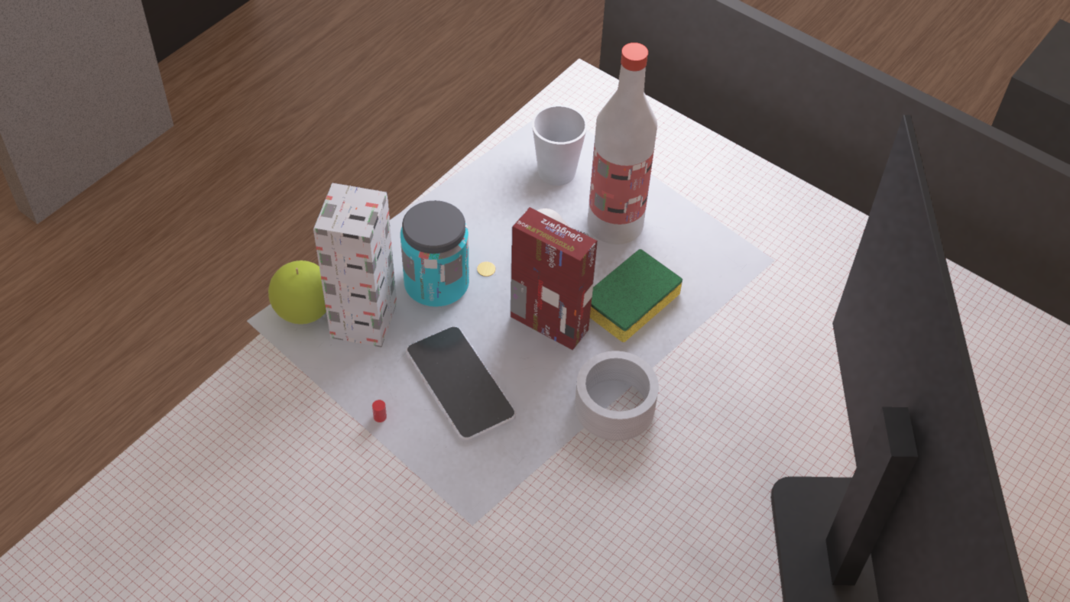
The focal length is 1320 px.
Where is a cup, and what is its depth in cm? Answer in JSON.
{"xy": [558, 142], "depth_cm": 173.6}
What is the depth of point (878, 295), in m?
1.383
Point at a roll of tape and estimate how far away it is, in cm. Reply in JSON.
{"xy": [620, 372], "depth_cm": 160.2}
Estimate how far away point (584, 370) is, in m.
1.567
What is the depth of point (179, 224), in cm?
294.2
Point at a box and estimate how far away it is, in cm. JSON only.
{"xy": [356, 263], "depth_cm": 151.6}
